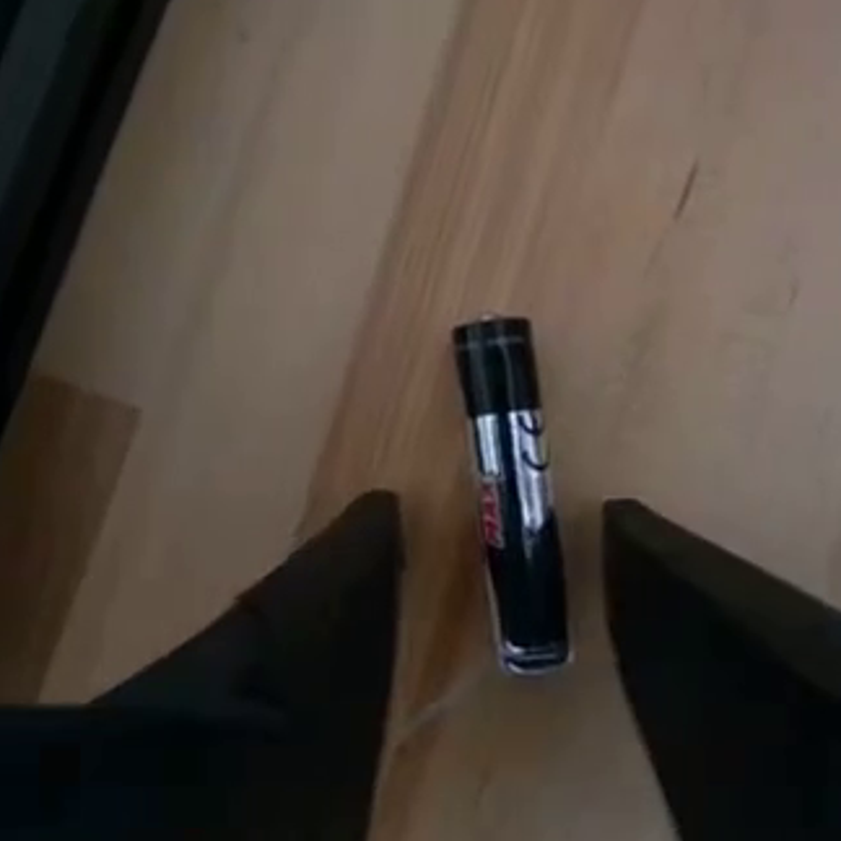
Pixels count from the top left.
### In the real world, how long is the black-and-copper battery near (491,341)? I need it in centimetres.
It comes to about 4.2 centimetres.

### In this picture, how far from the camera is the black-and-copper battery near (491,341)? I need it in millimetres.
Looks like 98 millimetres.

